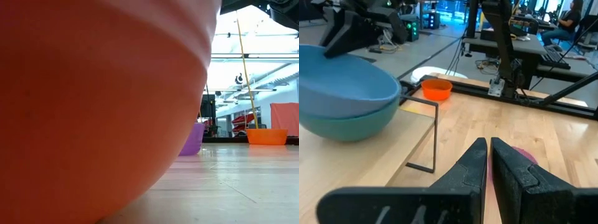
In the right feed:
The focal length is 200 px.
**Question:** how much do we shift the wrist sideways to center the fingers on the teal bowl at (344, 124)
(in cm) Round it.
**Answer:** Left 17 centimeters

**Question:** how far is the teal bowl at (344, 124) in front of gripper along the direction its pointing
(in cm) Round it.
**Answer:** Approximately 13 centimeters

